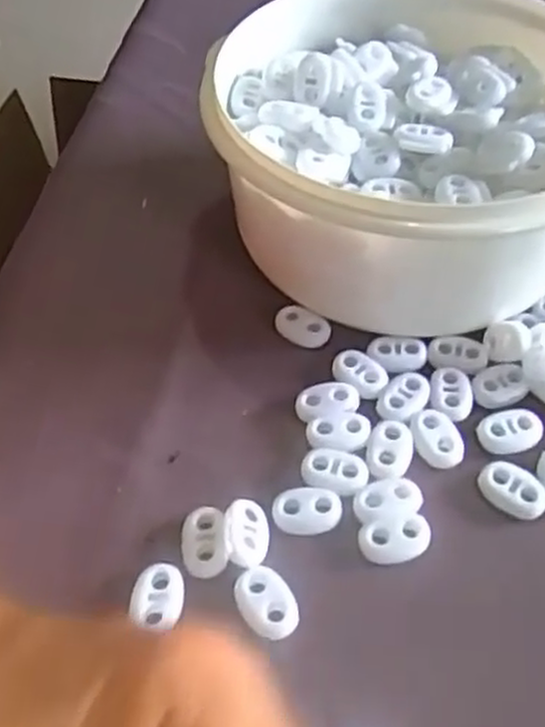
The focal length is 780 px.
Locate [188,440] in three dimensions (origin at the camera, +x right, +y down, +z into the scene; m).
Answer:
(-0.030, 0.026, 0.282)

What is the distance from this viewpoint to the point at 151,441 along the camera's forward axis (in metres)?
0.282

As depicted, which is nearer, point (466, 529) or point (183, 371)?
point (466, 529)

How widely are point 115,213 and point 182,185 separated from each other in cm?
3.4

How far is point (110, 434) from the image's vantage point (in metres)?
0.284

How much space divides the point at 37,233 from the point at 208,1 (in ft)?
0.707

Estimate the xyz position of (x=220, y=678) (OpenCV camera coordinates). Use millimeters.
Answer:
(-9, 56, 146)

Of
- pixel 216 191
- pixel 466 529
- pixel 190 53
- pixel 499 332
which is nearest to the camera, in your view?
pixel 466 529

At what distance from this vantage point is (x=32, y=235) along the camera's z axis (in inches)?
13.68

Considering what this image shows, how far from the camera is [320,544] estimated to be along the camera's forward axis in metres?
0.256

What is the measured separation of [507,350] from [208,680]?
0.182 metres

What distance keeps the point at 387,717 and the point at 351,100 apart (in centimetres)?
21.3

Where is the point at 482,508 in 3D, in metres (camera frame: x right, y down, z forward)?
(0.069, 0.047, 0.261)

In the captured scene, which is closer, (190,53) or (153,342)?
(153,342)

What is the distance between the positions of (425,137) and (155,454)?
153mm

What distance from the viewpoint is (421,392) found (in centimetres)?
28.5

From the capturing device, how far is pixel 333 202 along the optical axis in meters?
0.247

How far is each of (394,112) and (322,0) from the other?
74 mm

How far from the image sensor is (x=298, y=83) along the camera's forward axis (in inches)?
11.96

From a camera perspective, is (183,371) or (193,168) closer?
(183,371)

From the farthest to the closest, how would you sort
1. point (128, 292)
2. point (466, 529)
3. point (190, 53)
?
point (190, 53)
point (128, 292)
point (466, 529)

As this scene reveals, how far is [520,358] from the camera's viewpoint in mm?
285

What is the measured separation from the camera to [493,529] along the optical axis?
0.845 feet
